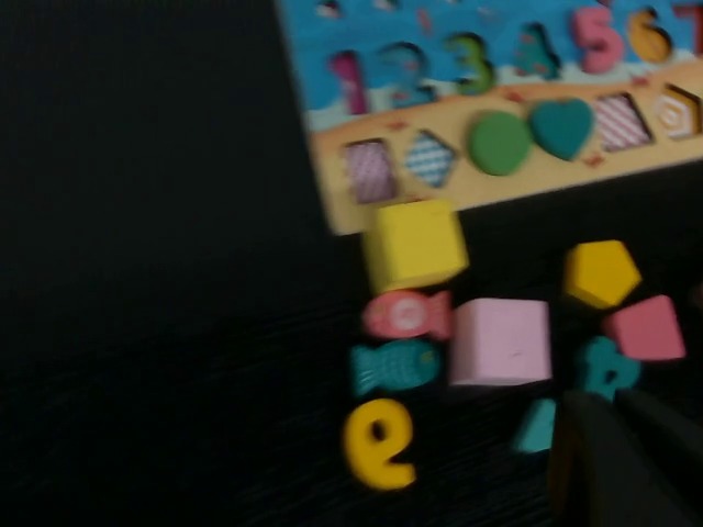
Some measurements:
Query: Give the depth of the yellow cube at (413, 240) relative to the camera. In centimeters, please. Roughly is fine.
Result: 32 cm
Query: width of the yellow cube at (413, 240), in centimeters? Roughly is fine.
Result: 5 cm
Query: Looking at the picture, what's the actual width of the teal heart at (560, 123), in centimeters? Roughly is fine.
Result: 3 cm
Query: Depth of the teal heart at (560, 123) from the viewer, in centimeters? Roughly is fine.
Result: 37 cm
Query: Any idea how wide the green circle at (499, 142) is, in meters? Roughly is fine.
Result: 0.03 m
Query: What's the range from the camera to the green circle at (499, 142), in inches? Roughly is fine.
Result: 14 in
